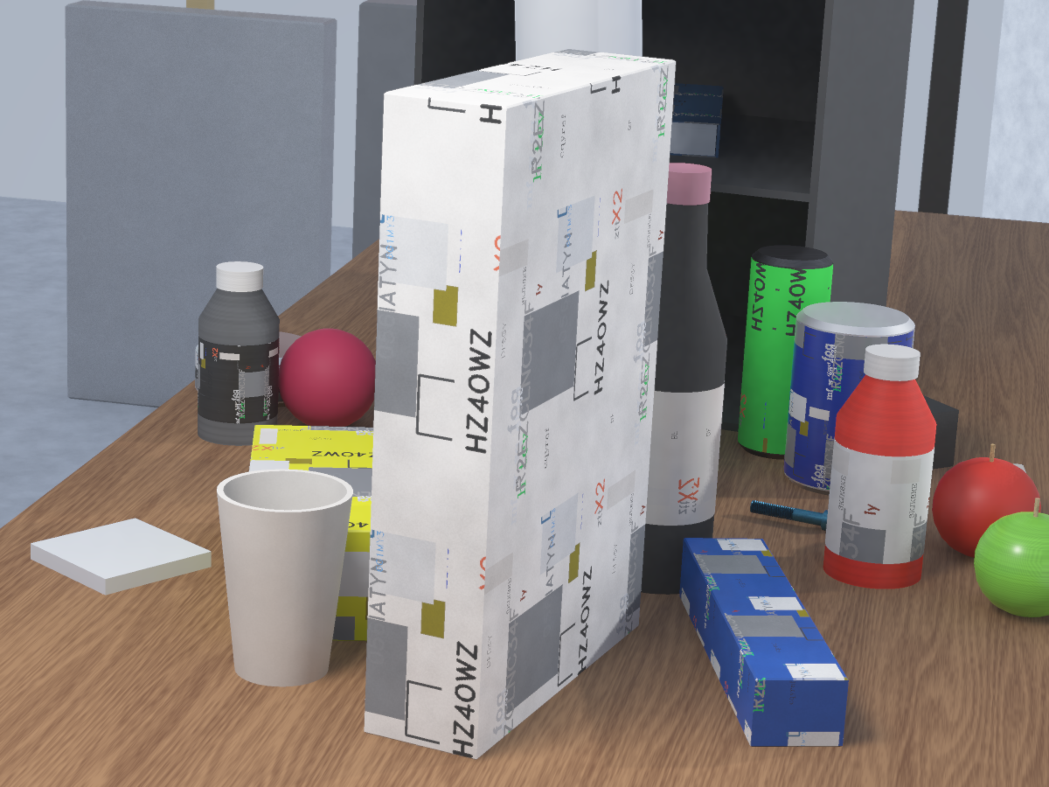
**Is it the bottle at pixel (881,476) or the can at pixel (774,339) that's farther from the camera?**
The can

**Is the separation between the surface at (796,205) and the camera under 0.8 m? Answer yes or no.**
No

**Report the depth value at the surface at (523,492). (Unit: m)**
1.050 m

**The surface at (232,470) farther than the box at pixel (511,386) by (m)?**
0.422 m

